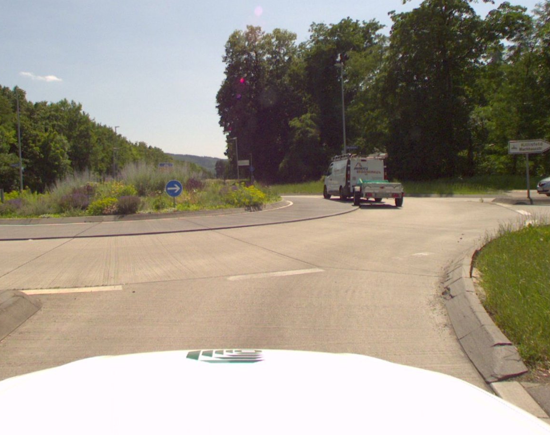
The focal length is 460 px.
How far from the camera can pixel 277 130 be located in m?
67.0

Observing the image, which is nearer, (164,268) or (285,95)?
(164,268)

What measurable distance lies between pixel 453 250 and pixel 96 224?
31.3 feet

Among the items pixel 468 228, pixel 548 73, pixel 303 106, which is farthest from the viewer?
pixel 303 106

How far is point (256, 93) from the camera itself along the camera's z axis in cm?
6020

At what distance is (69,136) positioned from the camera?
7419cm

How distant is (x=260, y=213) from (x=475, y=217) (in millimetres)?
6536

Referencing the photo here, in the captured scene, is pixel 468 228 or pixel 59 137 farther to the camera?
pixel 59 137

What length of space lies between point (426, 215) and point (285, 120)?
48564 mm

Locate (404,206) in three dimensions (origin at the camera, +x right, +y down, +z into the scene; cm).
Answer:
(480, -48, 1857)

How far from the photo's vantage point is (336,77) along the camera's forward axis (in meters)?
61.4

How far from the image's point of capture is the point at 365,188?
17.7m

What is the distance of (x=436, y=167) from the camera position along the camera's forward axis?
1542 inches

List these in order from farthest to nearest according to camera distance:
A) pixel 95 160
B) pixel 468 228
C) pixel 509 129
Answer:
pixel 95 160, pixel 509 129, pixel 468 228

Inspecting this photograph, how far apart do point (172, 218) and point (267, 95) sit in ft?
157

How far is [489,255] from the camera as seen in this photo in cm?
562

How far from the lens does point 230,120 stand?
6140cm

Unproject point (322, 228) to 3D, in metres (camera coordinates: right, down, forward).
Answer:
(1.11, 0.26, 12.05)

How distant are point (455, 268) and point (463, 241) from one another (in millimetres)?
3112

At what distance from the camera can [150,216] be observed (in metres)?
14.4

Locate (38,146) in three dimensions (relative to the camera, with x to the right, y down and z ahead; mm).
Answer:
(-31543, -9174, 57589)

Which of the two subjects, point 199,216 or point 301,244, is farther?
point 199,216

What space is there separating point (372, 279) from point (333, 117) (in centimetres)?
5677
